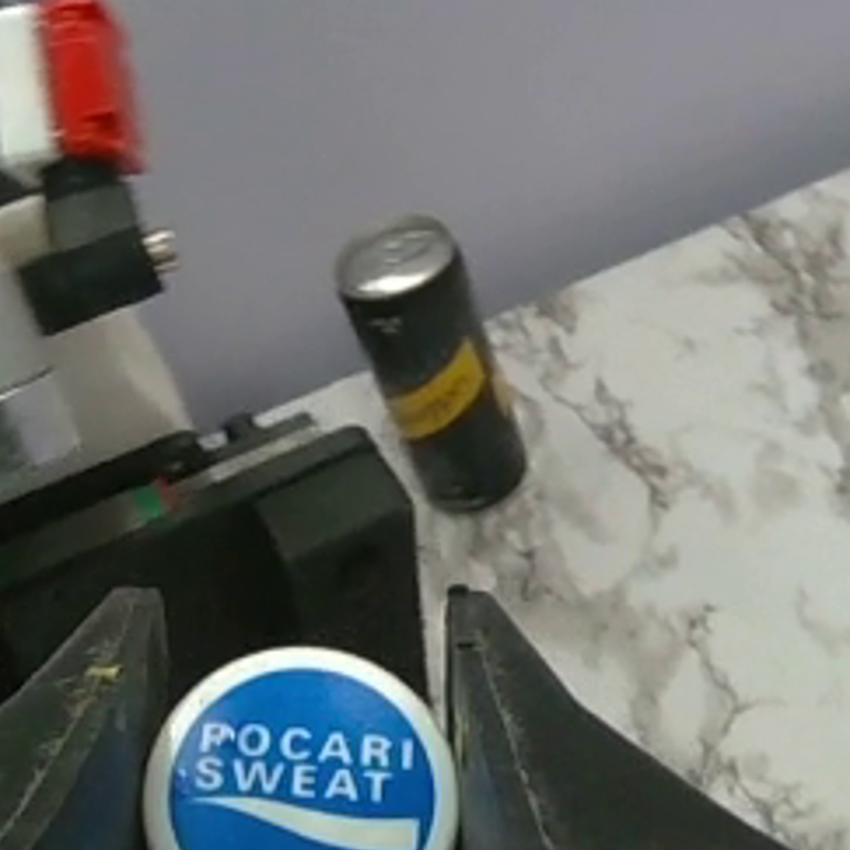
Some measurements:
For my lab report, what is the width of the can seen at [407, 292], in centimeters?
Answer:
5.1 cm.
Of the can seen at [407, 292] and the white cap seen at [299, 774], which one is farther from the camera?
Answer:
The can.
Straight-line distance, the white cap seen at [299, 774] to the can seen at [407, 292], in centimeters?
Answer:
45.8 cm.
